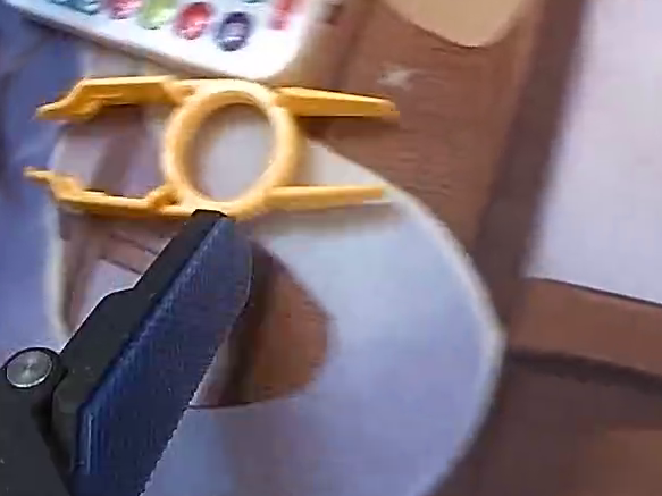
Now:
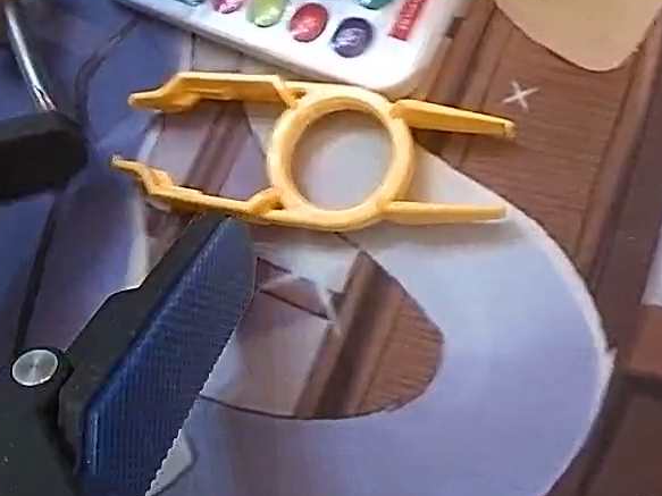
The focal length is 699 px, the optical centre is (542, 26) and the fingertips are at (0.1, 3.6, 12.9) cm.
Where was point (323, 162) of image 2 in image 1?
[215, 155]
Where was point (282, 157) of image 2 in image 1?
[175, 153]
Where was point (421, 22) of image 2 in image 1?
[300, 11]
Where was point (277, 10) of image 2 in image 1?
[167, 12]
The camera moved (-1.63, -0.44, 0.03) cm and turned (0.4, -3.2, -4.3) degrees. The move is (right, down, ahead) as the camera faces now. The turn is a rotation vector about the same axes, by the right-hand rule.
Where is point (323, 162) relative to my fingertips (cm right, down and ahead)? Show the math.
In image 1: (215, 155)
Lens distortion: too large to triangulate
Depth by eye: about 12.3 cm
Right of the camera: about -4.0 cm
Down from the camera: about 2.5 cm
Offset = (right, down, depth) - fingertips = (-4.0, 2.5, 12.3) - (0.1, 3.6, 12.9) = (-4.1, -1.1, -0.6) cm
Between the fingers? maybe
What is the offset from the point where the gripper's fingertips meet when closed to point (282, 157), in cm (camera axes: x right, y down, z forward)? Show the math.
In image 1: (175, 153)
Lens distortion: too large to triangulate
Depth by eye: about 11.7 cm
Right of the camera: about -4.6 cm
Down from the camera: about 2.3 cm
Offset = (right, down, depth) - fingertips = (-4.6, 2.3, 11.7) - (0.1, 3.6, 12.9) = (-4.7, -1.3, -1.2) cm
Between the fingers? maybe
